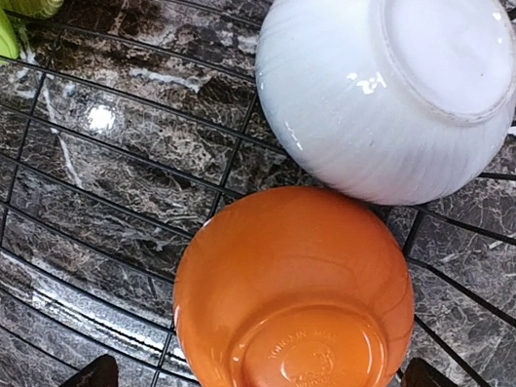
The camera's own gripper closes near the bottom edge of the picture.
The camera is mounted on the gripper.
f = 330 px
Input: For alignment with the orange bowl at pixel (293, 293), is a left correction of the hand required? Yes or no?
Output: No
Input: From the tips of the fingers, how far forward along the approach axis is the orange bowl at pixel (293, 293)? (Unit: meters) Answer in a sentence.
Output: Ignoring sideways offset, the orange bowl at pixel (293, 293) is ahead of the fingertips along the approach axis by 0.02m.
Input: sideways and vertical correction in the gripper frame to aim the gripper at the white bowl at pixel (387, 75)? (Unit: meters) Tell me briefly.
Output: It's 0.04m right and 0.09m up.
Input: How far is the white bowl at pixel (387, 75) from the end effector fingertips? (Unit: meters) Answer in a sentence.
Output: From the fingertips, the distance to the white bowl at pixel (387, 75) comes to 0.10m.
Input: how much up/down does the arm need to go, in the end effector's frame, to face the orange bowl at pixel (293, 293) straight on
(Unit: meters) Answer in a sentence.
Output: To bring the jaws onto the orange bowl at pixel (293, 293) vertically in the wrist view, the gripper should travel 0.02m up.
